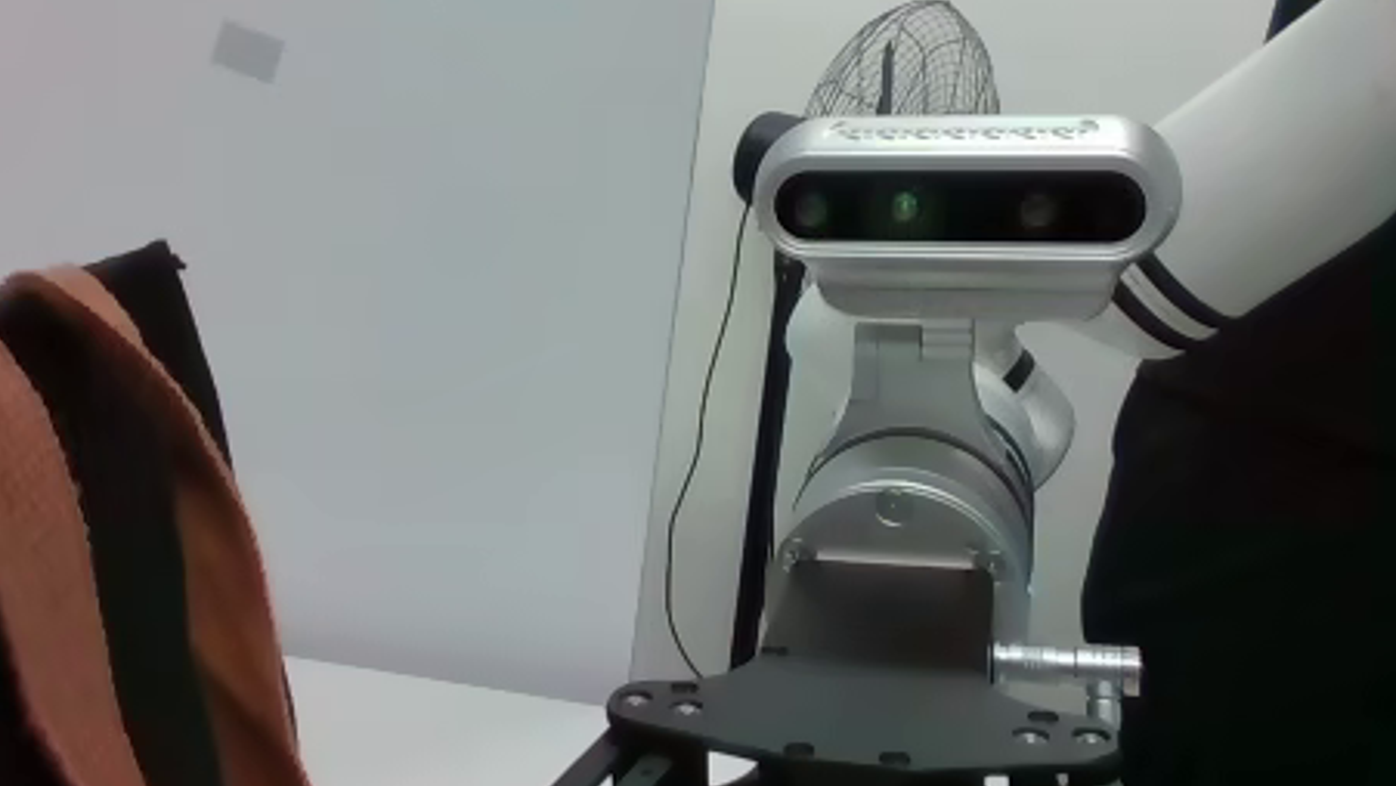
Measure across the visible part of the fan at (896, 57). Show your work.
Physical span ≈ 20.5 cm
Edge pixels: (833, 59), (987, 56)
Span in the image = sqrt((987 - 833)^2 + (59 - 56)^2) = 154 px
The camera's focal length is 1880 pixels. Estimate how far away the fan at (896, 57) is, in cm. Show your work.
Distance = focal length * physical span / span in the image = 1880 * 20.5 / 154 = 250.3 cm
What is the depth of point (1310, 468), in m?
0.897
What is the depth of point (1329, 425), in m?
0.887
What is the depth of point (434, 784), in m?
0.731
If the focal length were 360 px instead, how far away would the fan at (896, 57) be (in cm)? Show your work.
Distance = focal length * physical span / span in the image = 360 * 20.5 / 154 = 47.9 cm
